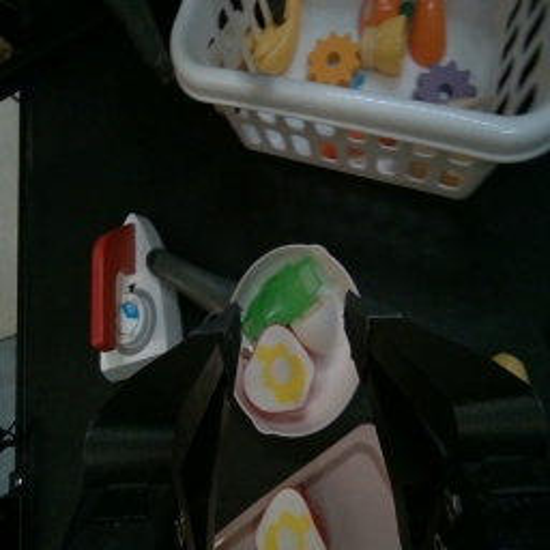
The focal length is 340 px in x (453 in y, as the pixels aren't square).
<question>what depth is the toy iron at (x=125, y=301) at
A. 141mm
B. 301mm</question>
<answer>B. 301mm</answer>
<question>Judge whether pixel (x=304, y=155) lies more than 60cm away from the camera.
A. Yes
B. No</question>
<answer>B. No</answer>
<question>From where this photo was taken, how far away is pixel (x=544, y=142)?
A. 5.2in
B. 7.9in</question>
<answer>B. 7.9in</answer>
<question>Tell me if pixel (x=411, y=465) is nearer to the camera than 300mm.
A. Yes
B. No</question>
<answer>A. Yes</answer>
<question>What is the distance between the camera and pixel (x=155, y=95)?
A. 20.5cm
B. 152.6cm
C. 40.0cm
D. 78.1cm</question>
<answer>C. 40.0cm</answer>
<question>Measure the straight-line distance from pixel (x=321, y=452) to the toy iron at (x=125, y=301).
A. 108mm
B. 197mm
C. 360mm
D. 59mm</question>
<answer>B. 197mm</answer>
